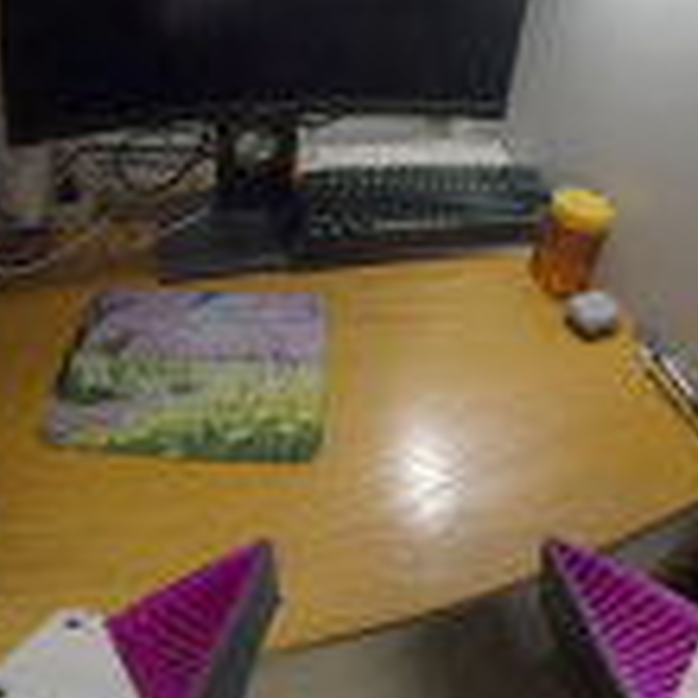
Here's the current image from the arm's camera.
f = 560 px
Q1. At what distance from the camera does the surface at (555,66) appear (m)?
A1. approx. 0.657 m

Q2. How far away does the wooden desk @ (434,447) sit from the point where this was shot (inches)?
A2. approx. 18.9 in

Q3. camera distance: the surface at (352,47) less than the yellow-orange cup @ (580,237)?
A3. yes

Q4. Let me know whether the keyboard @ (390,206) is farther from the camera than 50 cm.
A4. yes

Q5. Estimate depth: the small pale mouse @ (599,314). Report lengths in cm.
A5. approx. 59.1 cm

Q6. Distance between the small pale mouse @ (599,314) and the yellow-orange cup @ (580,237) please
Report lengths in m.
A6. approx. 0.092 m

